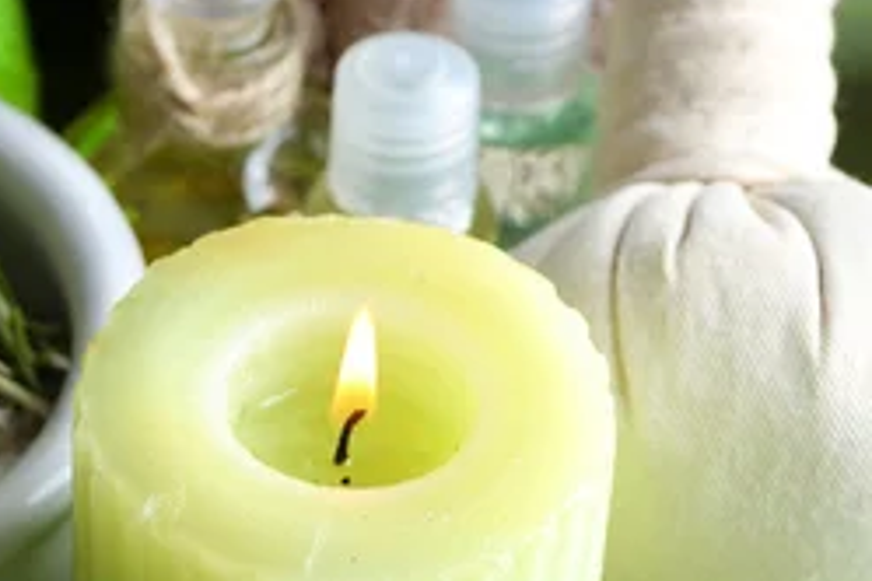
**Is the small glass bottle seen at x=201, y=26 farther from the camera than the lit candle flame seen at x=355, y=372?**
Yes

**Is the spot at x=274, y=299 farther from the camera than the bottle with white cap seen at x=530, y=68?**
No

**Is the spot at x=702, y=134 farther from the camera than the spot at x=194, y=561?**
Yes

**Report the depth value at the spot at x=828, y=512. Use inches. Leave out the unit.**
24.3

**If you stretched a string from the small glass bottle seen at x=201, y=26 straight to the lit candle flame seen at x=355, y=372, how long would it be in inches? Leave out the unit.**
5.1

**How far do you reckon the bottle with white cap seen at x=530, y=68 is from the spot at x=702, y=134 in inches? Leave out the unit.**
1.6

